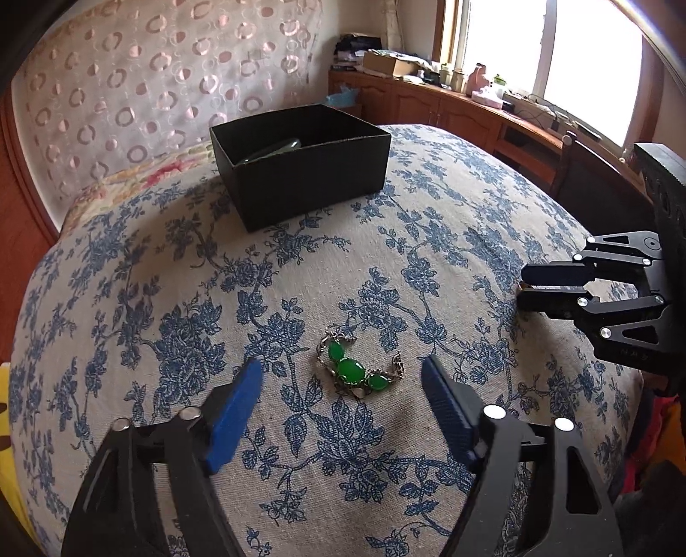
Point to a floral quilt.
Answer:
[128,175]

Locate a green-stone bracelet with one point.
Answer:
(358, 372)

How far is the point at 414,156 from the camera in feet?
0.938

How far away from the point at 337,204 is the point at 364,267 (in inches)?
2.86

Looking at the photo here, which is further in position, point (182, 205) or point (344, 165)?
point (182, 205)

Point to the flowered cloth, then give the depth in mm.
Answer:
(171, 300), 146 mm

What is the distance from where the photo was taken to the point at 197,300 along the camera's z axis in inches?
5.79

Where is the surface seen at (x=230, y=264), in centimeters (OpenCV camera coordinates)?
(-7.6, -1.9, 16.6)

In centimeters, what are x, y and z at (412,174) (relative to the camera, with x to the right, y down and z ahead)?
(7.4, -12.4, 25.3)

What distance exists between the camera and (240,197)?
158 millimetres

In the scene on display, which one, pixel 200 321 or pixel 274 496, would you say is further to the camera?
pixel 200 321

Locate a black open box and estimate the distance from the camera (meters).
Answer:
[300,165], 0.164 meters

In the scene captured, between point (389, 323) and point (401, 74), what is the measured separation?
5.916 feet

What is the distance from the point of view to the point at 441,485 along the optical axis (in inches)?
3.58

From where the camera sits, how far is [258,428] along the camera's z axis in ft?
0.348

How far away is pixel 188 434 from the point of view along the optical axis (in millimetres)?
58

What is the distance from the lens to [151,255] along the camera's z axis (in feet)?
0.558

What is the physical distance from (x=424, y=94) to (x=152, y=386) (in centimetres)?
164.9

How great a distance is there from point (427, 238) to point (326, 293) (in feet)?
0.302

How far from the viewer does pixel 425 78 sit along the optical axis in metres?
1.231

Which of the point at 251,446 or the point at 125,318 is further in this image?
the point at 125,318
